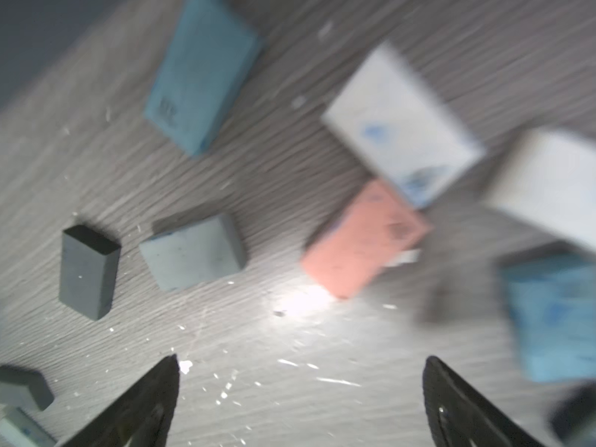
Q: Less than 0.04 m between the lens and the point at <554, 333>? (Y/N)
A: N.
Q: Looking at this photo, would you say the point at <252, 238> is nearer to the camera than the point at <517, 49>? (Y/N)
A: N.
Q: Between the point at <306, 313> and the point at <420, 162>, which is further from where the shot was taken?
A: I think the point at <306, 313>.
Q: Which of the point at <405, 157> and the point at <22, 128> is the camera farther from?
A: Looks like the point at <22, 128>.
